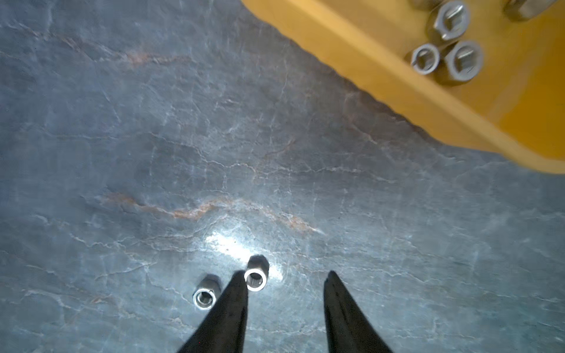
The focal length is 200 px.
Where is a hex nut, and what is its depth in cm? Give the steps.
Position in the image: (422, 58)
Opposite edges: (418, 47), (433, 71)
Span in pixels = sqrt((433 - 418)^2 + (71 - 47)^2) = 28 px
Actual span ≈ 1.9 cm
Distance from the camera = focal length * actual span / span in pixels = 200 * 1.9 / 28 = 13.6 cm
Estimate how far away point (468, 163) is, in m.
0.156
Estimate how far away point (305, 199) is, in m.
0.157
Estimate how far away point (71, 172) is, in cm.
15.0
